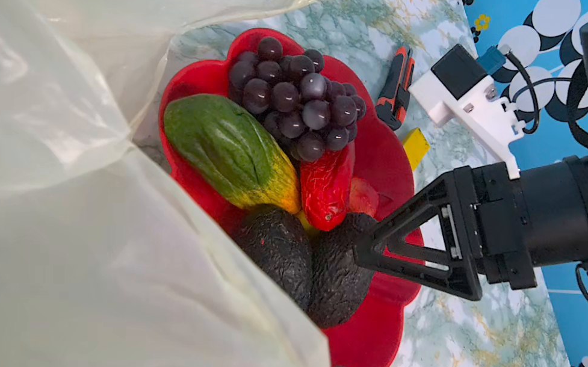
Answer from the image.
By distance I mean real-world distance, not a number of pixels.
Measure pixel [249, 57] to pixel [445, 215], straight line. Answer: About 165 millimeters.
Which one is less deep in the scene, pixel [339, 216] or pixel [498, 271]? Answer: Pixel [498, 271].
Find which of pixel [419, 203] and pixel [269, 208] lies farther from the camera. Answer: Pixel [269, 208].
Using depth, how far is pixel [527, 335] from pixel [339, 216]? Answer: About 427 millimeters.
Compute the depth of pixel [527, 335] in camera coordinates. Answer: About 555 millimeters.
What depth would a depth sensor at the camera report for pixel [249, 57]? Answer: About 284 millimeters.
